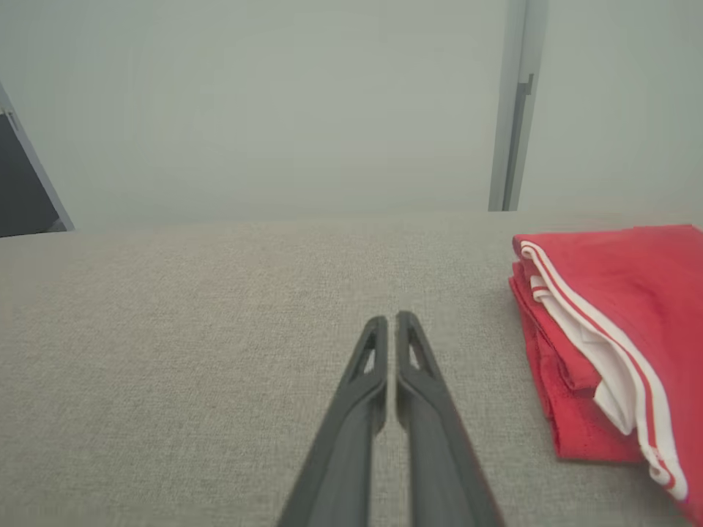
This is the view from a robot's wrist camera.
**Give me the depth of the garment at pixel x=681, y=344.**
18 cm

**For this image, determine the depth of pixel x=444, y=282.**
31 cm

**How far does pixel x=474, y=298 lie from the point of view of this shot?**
28 cm

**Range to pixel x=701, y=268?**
22 cm

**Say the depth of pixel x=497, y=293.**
29 cm

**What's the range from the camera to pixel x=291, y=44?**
62 cm

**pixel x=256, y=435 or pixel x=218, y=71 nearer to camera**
pixel x=256, y=435

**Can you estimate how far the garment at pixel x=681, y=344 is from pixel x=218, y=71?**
73 cm

